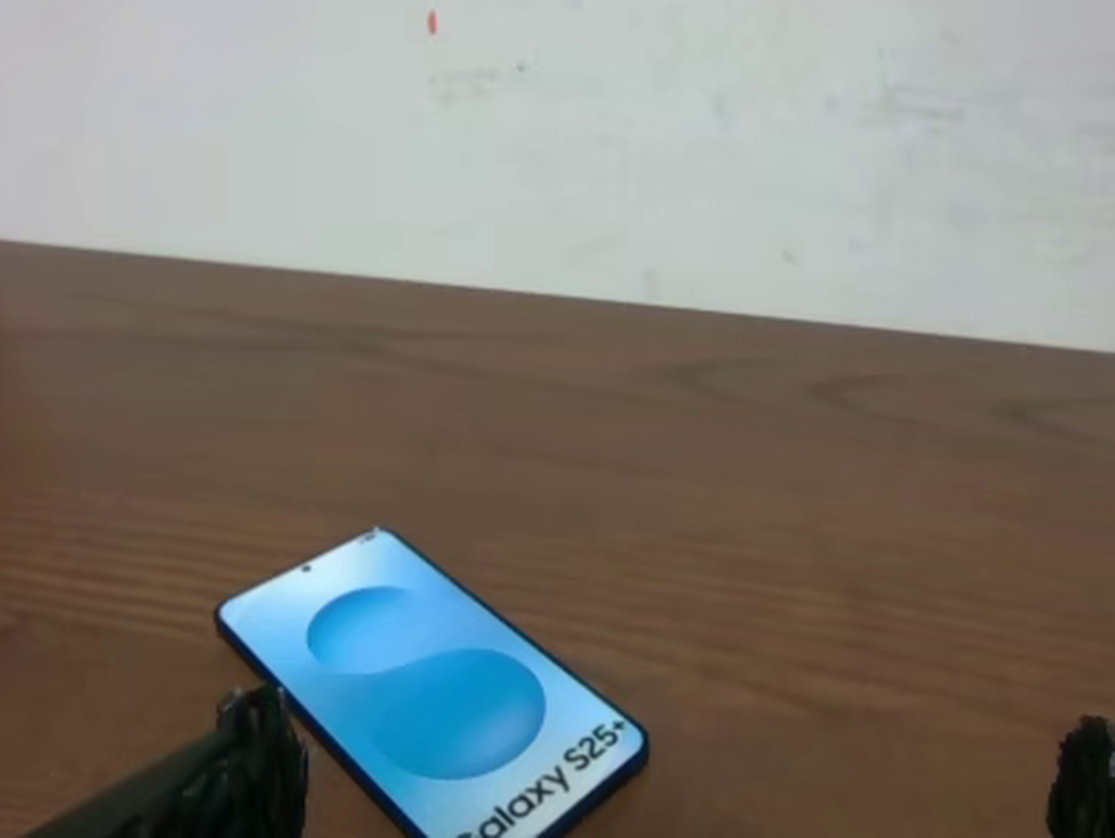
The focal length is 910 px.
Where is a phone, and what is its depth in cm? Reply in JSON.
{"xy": [483, 745], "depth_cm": 28.6}
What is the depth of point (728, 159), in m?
0.561
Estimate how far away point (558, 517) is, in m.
0.406
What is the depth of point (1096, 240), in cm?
57.1
